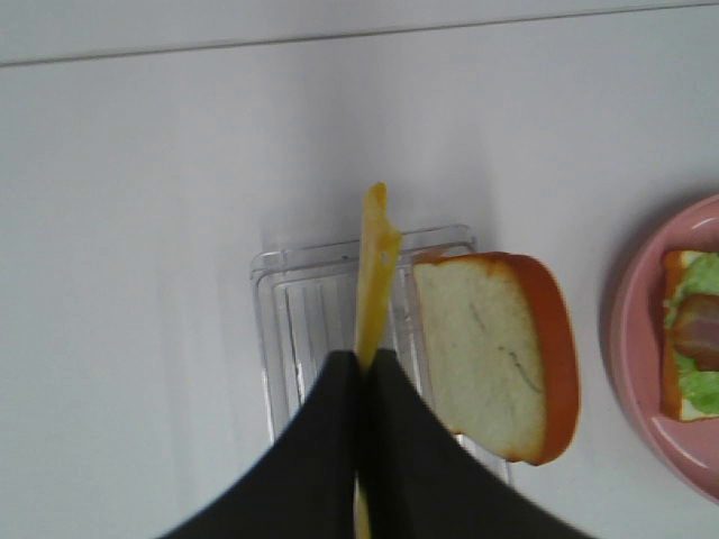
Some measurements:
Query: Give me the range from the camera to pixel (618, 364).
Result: 35.7 centimeters
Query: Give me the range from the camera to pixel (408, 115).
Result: 38.5 centimeters
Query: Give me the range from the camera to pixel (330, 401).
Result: 9.4 centimeters
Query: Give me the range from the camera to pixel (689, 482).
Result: 35.0 centimeters
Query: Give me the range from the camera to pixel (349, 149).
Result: 38.0 centimeters
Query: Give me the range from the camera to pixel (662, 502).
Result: 37.4 centimeters
